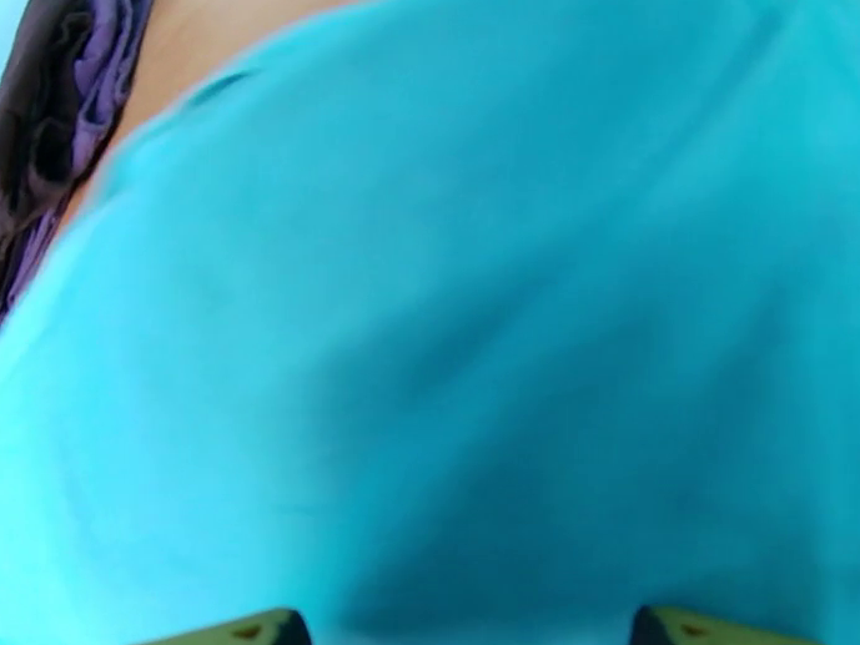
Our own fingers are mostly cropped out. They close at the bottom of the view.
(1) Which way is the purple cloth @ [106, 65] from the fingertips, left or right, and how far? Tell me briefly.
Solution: 226 mm to the left, roughly.
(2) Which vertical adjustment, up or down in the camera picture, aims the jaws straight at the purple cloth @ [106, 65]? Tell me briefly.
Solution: Shift up.
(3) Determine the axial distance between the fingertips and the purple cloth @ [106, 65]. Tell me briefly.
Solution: Estimated 217 mm.
